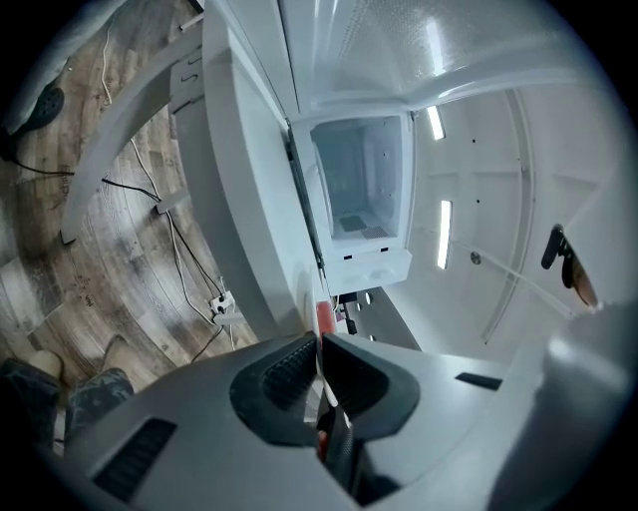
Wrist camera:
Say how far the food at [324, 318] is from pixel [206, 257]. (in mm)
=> around 967 millimetres
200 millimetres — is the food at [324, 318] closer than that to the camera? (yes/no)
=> yes
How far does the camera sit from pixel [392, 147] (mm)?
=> around 271 millimetres
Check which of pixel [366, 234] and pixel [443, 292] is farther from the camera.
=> pixel [443, 292]
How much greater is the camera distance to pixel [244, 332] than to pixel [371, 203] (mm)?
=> around 494 millimetres
